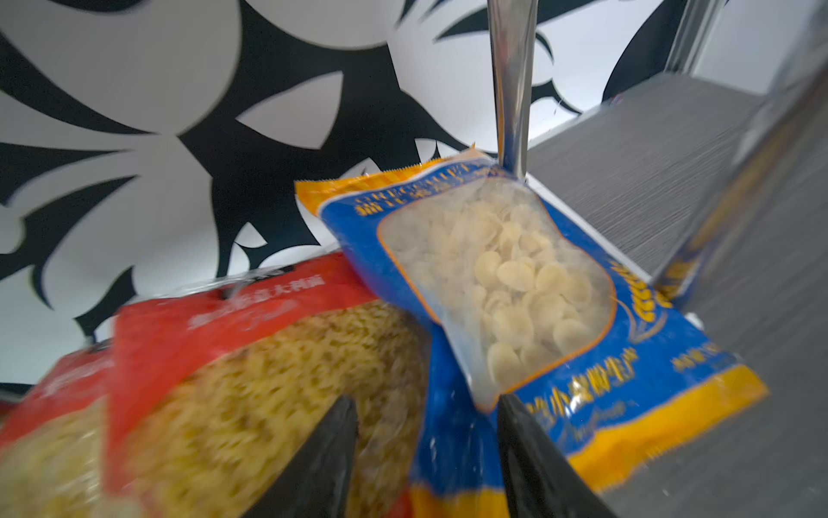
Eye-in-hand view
Along the gripper's pointing direction, the blue-orange bag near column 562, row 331 lies ahead of the fingertips by 4.1 cm.
Centering the tool tip on the blue-orange bag calls for a sideways translation of 6.5 cm to the right.
